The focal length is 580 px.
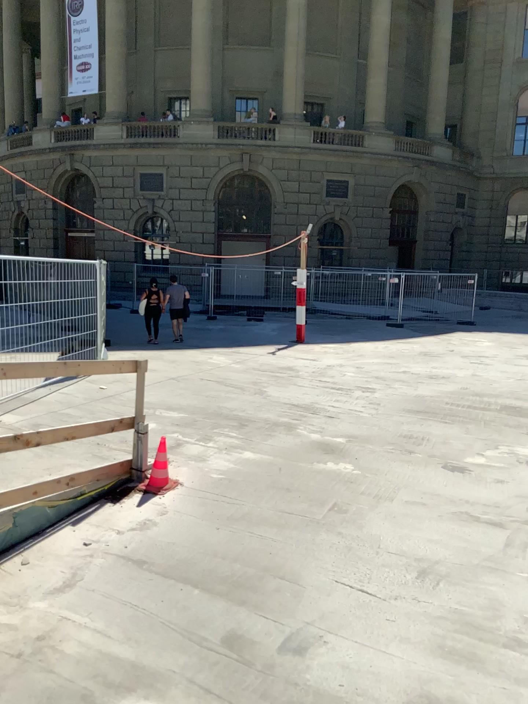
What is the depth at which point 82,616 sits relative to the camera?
3.57 meters

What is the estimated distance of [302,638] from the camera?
335 centimetres

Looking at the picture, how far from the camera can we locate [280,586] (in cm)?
386

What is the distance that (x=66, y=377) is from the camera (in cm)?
454

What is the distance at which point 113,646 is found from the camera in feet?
10.7

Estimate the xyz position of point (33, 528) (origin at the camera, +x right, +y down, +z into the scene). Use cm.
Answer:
(-178, 137, 448)

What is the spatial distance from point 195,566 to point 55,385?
5.61 ft

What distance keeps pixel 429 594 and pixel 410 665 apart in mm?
711

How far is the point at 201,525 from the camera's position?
183 inches

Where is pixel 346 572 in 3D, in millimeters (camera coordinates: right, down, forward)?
(561, 1532, 4027)

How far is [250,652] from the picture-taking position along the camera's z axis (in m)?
3.22

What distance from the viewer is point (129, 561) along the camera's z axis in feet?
13.7

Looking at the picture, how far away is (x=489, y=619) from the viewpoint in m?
3.56

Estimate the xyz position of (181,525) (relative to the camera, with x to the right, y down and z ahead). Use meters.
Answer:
(-0.67, 1.40, 4.65)
